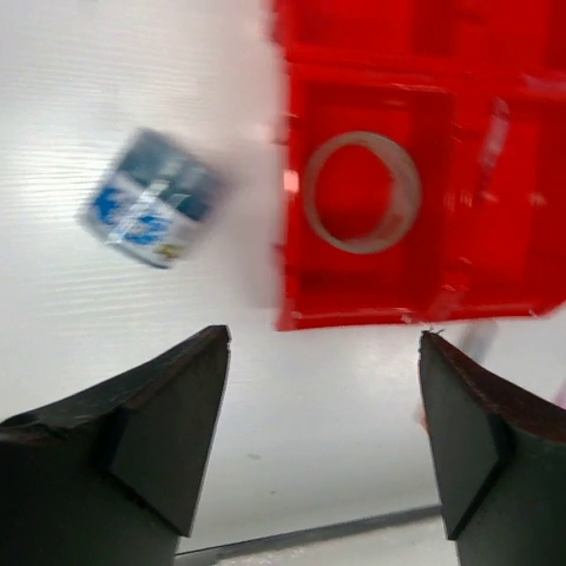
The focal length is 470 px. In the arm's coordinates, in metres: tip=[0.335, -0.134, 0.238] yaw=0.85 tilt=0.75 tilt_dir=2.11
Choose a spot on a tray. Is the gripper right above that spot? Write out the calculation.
Tray: at (434, 73)
Spot straight below the gripper: (255, 260)
Error right in the image: about 0.106 m
Error up in the image: about 0.125 m
Image right, in the arm's axes = (cos(yaw), sin(yaw)) = (cos(0.85), sin(0.85)) = (0.660, 0.751)
Image up, in the arm's axes = (-sin(yaw), cos(yaw)) = (-0.751, 0.660)
Move = error right * image right + error up * image up = 0.106 * (0.660, 0.751) + 0.125 * (-0.751, 0.660) = (-0.024, 0.162) m
Goal = tip + move = (0.335, -0.134) + (-0.024, 0.162) = (0.311, 0.028) m
Length of the move = sqrt((-0.024)^2 + 0.162^2) = 0.164 m
Lined up (within 0.02 m)? 0.164 >= 0.02, so no
